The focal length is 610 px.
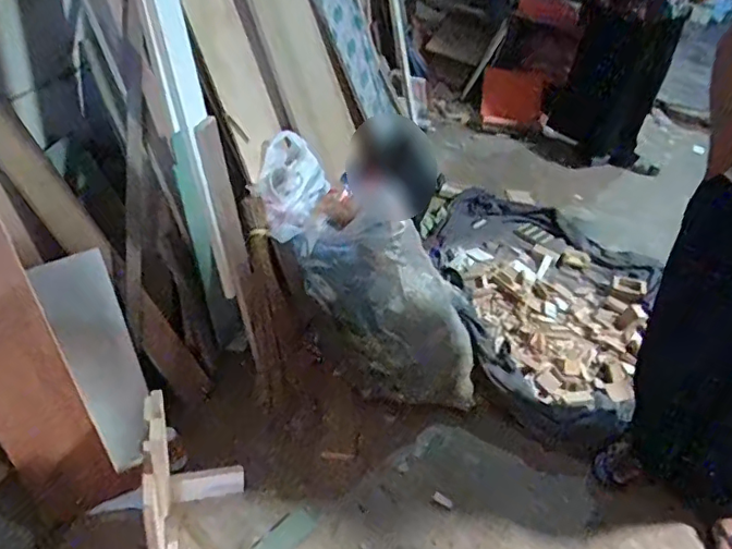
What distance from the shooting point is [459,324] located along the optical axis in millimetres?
1684

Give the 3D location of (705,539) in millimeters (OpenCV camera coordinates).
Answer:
(794, 621, 1421)

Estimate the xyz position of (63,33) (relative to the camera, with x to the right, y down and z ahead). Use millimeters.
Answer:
(-751, -600, 1509)

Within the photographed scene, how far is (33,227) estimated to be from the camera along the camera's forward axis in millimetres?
1344

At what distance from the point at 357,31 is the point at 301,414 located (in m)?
1.69

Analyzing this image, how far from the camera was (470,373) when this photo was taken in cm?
164.9

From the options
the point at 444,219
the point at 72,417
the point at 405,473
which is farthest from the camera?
the point at 444,219

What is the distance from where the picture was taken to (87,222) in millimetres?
1376

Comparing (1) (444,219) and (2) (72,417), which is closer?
(2) (72,417)

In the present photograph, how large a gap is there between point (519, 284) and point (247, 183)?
101.2cm

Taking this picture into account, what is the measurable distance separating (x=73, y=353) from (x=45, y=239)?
266 millimetres

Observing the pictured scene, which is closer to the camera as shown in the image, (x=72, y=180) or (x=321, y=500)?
(x=321, y=500)

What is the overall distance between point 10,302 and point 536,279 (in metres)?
1.65

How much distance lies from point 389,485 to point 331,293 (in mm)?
494

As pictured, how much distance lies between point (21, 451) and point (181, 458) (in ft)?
1.28

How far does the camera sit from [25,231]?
1.34 metres

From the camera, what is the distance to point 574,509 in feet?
4.83

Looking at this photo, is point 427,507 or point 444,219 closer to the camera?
point 427,507

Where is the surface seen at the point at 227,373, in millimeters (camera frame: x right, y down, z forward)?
(-373, 265, 1632)

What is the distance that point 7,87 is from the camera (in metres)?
1.30

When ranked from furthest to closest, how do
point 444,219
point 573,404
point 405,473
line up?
point 444,219 > point 573,404 > point 405,473

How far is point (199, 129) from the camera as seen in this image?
4.228 ft

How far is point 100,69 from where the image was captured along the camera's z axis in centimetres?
155.4
